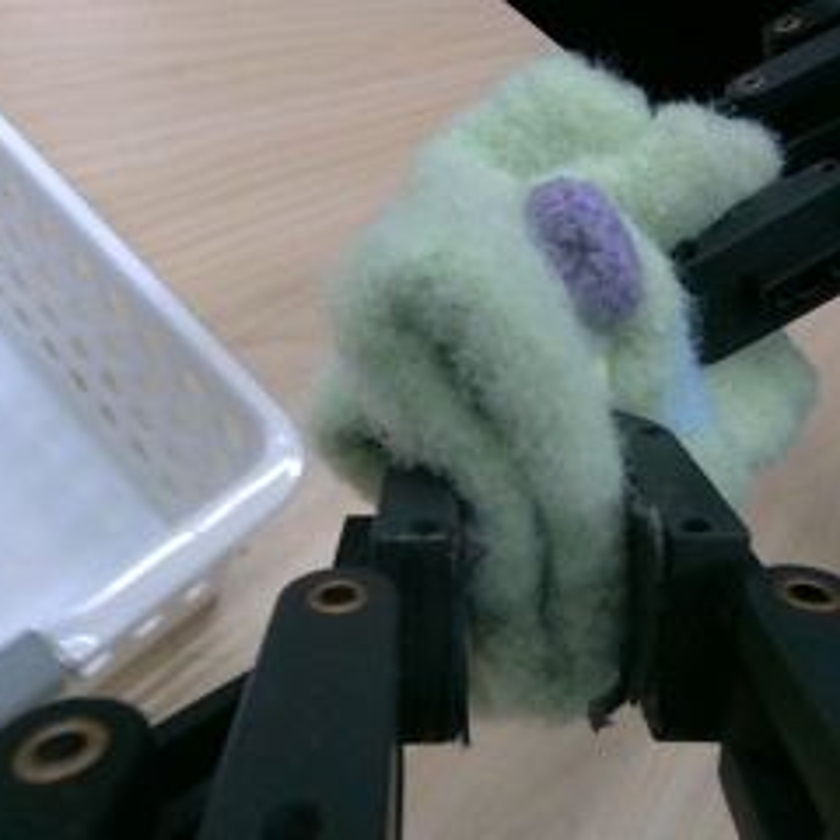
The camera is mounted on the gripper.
Along the camera's viewing axis, the purple bobble is 8 centimetres out.
Lengthwise, the purple bobble comes in at around 2 centimetres.
Checking the toy against the white perforated basket, the one with less depth is the toy.
